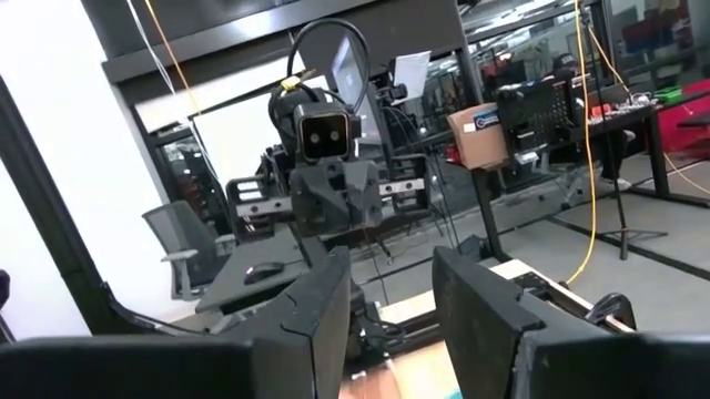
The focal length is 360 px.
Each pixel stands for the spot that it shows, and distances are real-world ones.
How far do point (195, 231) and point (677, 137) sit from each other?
4276 mm

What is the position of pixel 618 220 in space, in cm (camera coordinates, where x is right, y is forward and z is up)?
(187.4, 258.5, -15.4)

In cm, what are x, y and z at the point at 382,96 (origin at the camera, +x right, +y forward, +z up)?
(7.5, 132.2, 37.8)

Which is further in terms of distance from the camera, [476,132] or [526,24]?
[526,24]

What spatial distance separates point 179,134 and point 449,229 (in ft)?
8.85

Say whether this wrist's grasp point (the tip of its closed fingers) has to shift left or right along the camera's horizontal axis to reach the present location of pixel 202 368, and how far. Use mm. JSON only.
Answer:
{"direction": "left", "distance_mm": 26}

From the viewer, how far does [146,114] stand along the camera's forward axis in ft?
10.62

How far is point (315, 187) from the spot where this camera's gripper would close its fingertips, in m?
0.19

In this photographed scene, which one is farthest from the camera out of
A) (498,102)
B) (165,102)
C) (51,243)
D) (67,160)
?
(165,102)

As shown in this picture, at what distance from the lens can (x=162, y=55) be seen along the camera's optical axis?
3103mm

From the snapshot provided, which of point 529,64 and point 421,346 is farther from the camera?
point 529,64

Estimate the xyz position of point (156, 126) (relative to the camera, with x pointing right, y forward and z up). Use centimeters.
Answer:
(-188.5, 326.3, 66.4)

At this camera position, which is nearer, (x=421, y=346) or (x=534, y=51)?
(x=421, y=346)

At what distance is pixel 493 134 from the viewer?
220.4 centimetres

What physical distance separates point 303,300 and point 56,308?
3.06 m

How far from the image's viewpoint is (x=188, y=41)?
3109 mm

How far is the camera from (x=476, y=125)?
2.21 metres

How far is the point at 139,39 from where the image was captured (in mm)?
3082

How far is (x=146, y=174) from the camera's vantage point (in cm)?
325.2

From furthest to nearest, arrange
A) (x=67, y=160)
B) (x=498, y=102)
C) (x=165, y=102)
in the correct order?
1. (x=165, y=102)
2. (x=67, y=160)
3. (x=498, y=102)

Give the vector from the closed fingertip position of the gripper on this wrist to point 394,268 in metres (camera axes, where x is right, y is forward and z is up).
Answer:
(0.266, 2.926, -0.573)

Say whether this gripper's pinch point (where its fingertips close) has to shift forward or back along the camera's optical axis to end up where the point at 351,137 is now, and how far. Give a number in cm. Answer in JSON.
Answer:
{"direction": "forward", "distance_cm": 23.5}

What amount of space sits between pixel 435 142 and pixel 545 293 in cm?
295.7

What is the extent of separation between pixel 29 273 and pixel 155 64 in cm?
189.2

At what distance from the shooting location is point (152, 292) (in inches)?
118.06

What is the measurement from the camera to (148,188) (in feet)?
10.57

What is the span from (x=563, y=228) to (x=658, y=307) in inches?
45.15
